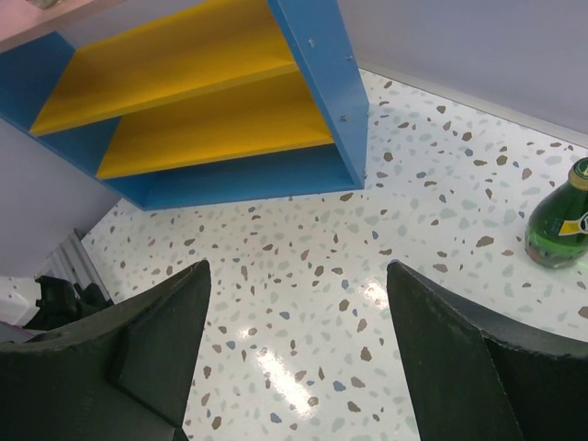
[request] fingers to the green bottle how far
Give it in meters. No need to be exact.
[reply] 0.36
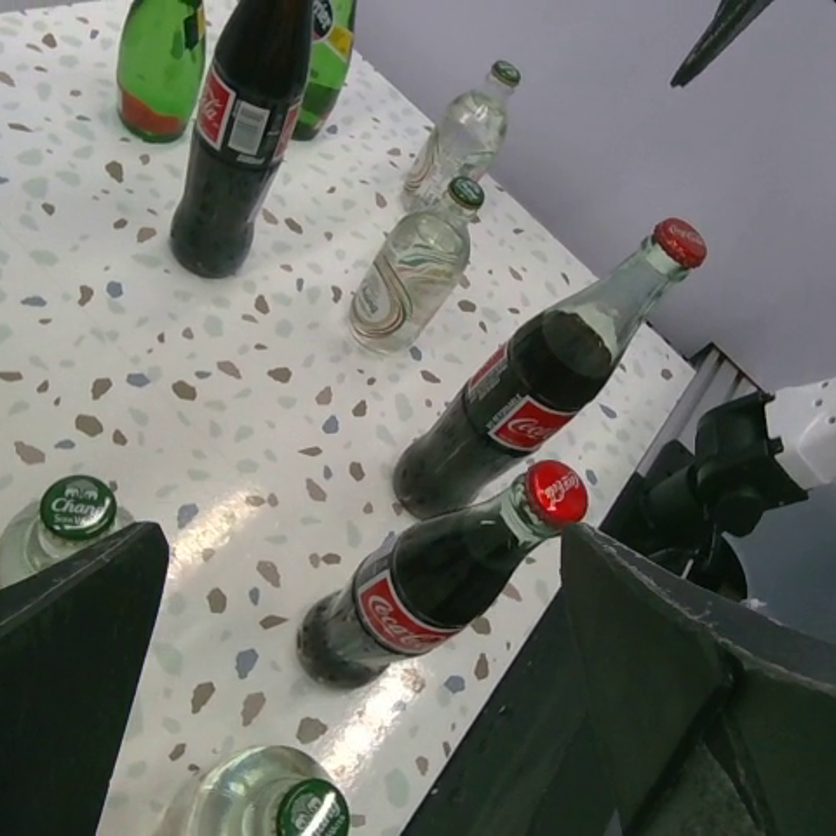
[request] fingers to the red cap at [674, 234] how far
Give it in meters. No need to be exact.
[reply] 0.25
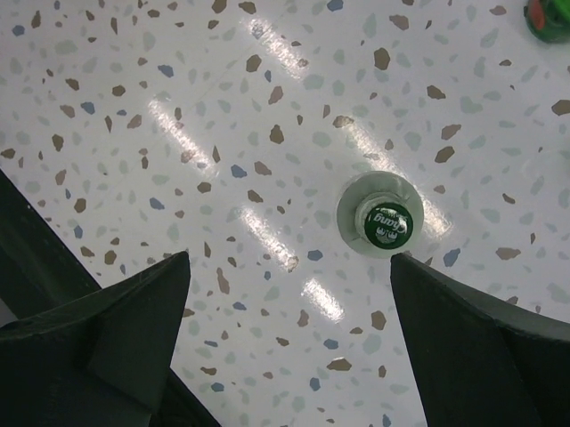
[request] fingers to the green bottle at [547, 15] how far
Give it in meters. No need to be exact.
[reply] 0.32
